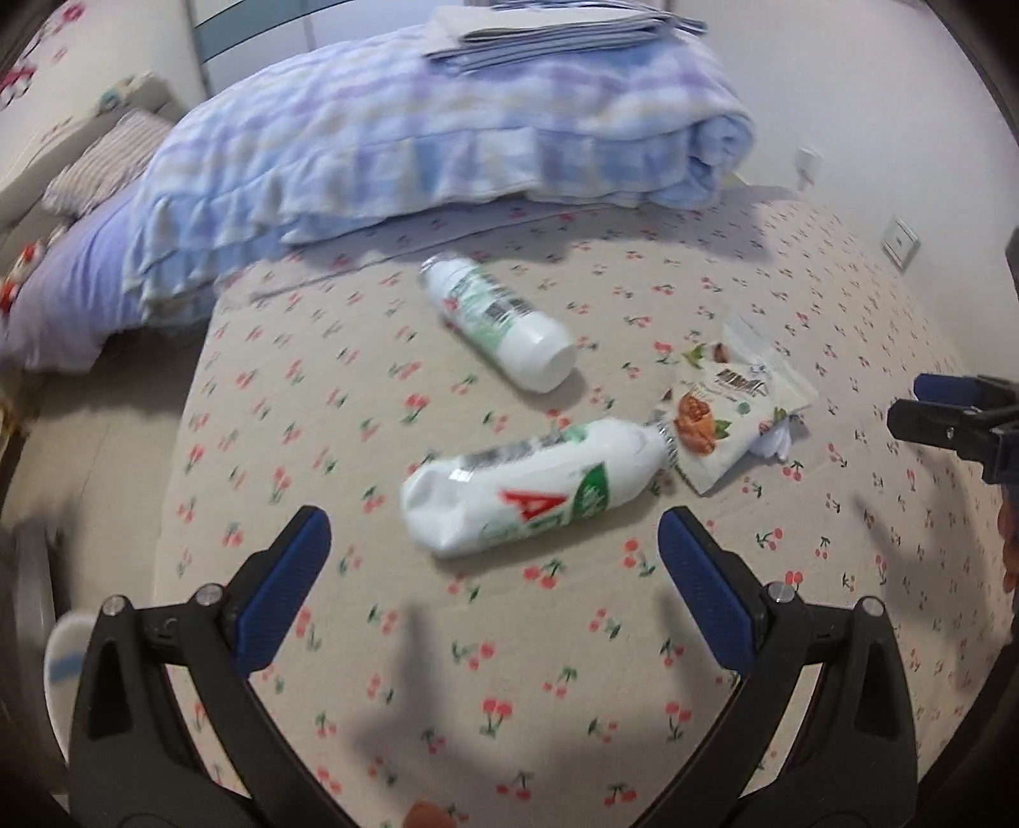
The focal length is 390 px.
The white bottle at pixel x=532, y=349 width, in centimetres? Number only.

3.5

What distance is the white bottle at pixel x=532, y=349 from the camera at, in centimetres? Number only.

18.7

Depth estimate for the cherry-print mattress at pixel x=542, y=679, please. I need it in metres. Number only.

0.127

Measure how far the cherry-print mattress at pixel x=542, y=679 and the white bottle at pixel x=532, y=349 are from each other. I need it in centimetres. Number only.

14.9

